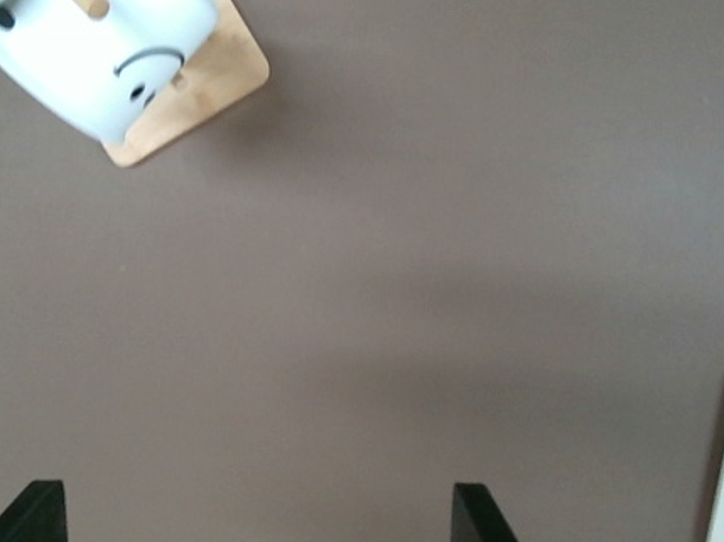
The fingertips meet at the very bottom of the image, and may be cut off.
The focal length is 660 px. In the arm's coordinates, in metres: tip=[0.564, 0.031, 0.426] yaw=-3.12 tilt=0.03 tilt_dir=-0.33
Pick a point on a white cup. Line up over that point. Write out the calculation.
White cup: at (95, 70)
Spot straight below the gripper: (304, 302)
Offset right in the picture: about -0.085 m
Offset up in the picture: about 0.145 m
Picture right, in the arm's axes = (cos(yaw), sin(yaw)) = (cos(-3.12), sin(-3.12)) = (-1.000, -0.022)
Picture up, in the arm's axes = (-sin(yaw), cos(yaw)) = (0.022, -1.000)
Move = offset right * picture right + offset up * picture up = -0.085 * (-1.000, -0.022) + 0.145 * (0.022, -1.000) = (0.088, -0.143) m
New position = tip + move = (0.564, 0.031) + (0.088, -0.143) = (0.652, -0.112) m
Length of the move = sqrt(0.088^2 + (-0.143)^2) = 0.168 m
Lined up already (within 0.02 m)? 0.168 >= 0.02, so no
